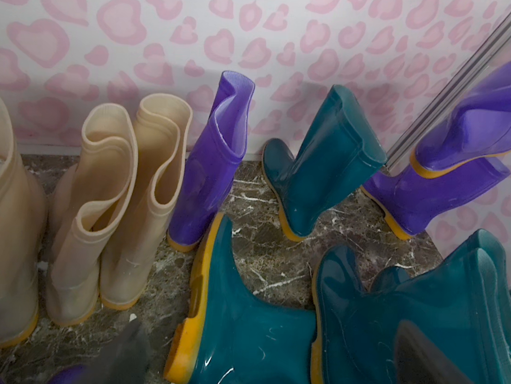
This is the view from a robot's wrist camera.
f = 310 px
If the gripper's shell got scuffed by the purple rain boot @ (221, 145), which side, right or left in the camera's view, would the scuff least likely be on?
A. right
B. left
A
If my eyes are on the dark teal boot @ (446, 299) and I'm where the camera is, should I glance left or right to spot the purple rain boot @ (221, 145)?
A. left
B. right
A
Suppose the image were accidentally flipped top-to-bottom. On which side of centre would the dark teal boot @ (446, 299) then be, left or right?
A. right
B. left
A
